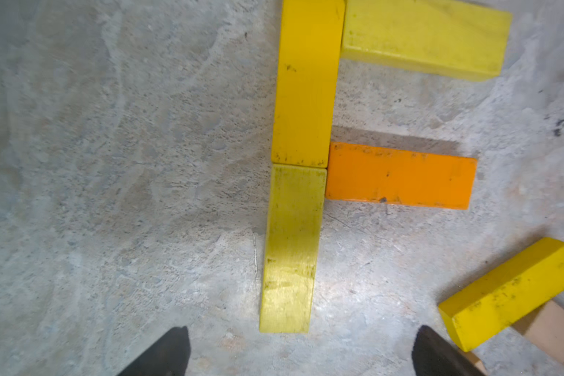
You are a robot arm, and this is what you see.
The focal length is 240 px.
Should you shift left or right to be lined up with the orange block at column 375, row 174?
Right
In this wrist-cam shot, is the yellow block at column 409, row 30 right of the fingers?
Yes
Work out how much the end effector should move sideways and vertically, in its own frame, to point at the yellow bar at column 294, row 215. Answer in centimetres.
Left 0.3 cm, up 2.2 cm
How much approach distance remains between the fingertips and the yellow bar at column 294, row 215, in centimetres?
About 4.6 cm
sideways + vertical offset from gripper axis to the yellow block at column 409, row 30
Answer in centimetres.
Right 5.3 cm, up 10.1 cm
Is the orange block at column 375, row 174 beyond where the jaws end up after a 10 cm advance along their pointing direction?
No
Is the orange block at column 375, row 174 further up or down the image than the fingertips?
Up
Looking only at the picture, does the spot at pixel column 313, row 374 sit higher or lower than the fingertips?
Lower
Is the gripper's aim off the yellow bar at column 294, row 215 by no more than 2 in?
Yes
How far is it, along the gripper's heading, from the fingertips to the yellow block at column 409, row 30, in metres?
About 0.078 m
